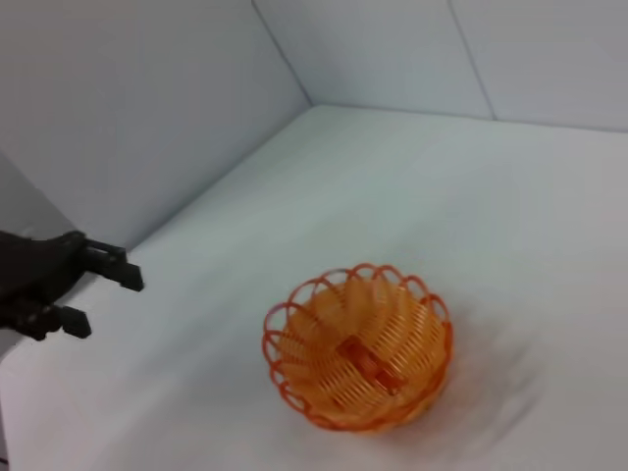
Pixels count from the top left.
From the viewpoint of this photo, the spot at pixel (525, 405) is 0.36 m away.
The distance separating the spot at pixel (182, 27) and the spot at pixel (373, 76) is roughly 0.29 m.
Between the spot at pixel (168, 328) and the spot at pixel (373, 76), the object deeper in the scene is the spot at pixel (373, 76).
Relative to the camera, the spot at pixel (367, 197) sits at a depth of 0.65 m.
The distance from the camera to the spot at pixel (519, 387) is 0.37 m.
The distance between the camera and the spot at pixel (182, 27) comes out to 0.85 m.
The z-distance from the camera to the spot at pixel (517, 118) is 0.60 m.
